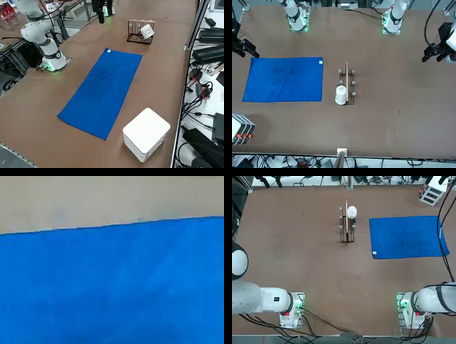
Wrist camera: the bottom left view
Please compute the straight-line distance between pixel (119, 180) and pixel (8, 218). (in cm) 23.0 cm
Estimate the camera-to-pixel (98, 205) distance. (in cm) 58.8 cm
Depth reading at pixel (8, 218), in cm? 57.9 cm
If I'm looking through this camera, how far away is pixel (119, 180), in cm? 58.8 cm
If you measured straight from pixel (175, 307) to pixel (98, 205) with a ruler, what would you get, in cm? 25.6 cm
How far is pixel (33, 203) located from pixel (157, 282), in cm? 29.3 cm
